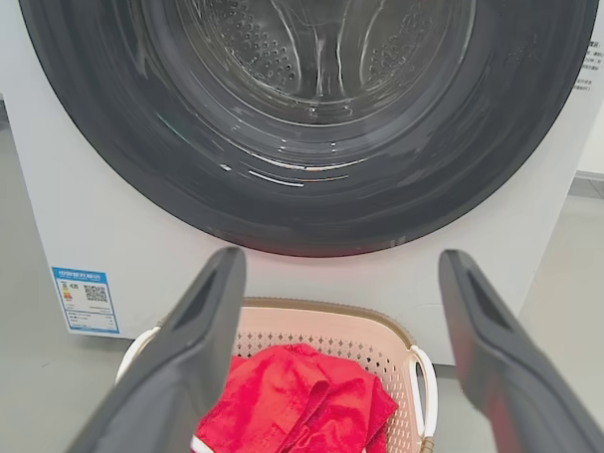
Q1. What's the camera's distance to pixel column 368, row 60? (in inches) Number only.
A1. 18.0

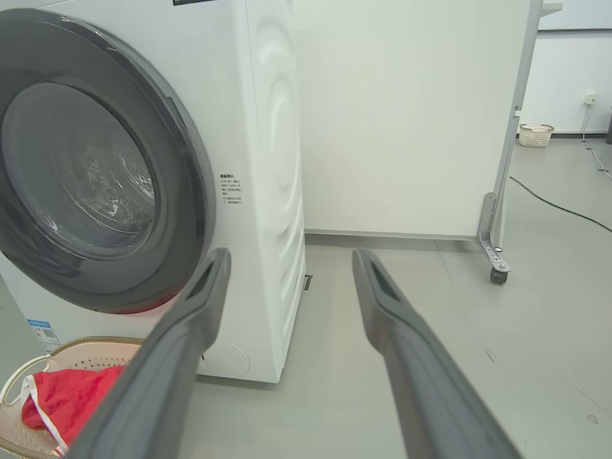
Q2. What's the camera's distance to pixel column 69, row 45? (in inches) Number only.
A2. 13.2

